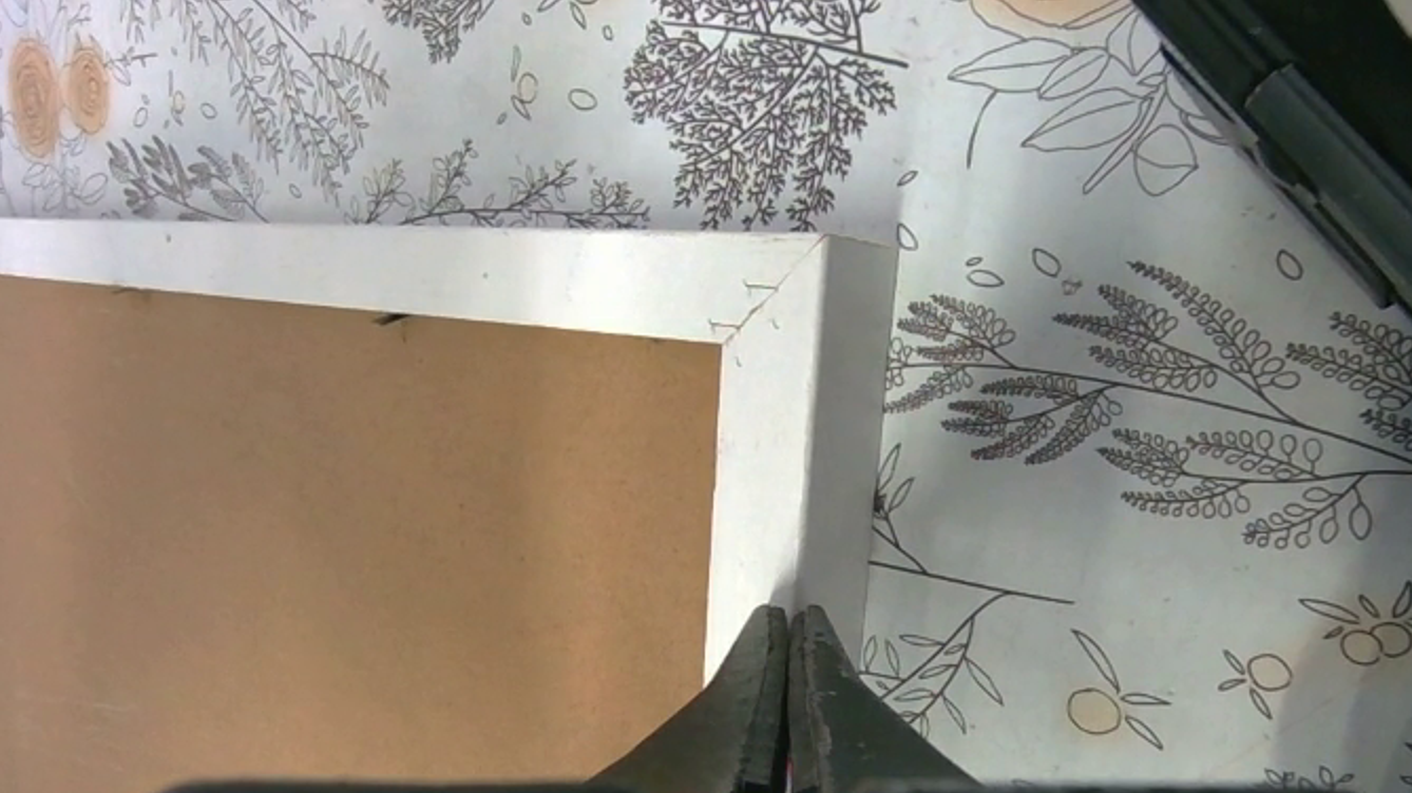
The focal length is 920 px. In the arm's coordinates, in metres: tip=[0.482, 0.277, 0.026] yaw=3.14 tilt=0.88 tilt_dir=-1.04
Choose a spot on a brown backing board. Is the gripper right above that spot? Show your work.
Brown backing board: at (315, 536)
Where the gripper would land: (859, 596)
Gap right in the image: about -0.148 m
Gap up in the image: about 0.002 m
Image right, in the arm's axes = (cos(yaw), sin(yaw)) = (cos(3.14), sin(3.14)) = (-1.000, 0.002)
Image up, in the arm's axes = (-sin(yaw), cos(yaw)) = (-0.002, -1.000)
Move = gap right * image right + gap up * image up = -0.148 * (-1.000, 0.002) + 0.002 * (-0.002, -1.000) = (0.148, -0.002) m
New position = tip + move = (0.482, 0.277) + (0.148, -0.002) = (0.630, 0.275) m
Length of the move = sqrt(0.148^2 + (-0.002)^2) = 0.148 m
Lined up (within 0.02 m)? 0.148 >= 0.02, so no
